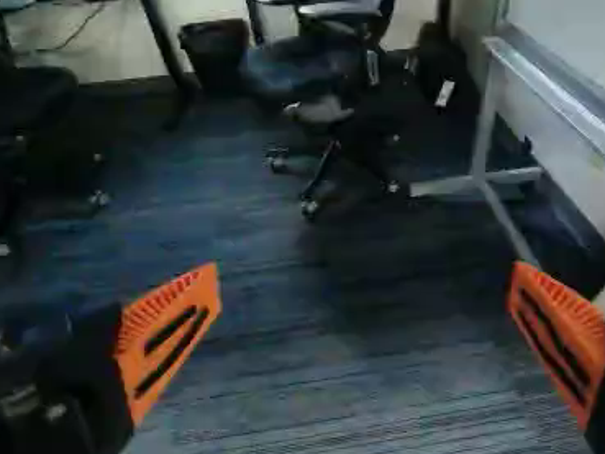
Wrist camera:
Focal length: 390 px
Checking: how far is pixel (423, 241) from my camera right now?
1.4 m
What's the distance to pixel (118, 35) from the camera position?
2.4 m
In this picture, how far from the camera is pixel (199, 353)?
1.3 m
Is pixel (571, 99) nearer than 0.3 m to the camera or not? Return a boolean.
false
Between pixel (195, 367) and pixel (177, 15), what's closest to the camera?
pixel (195, 367)
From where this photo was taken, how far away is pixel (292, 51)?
1.5 m
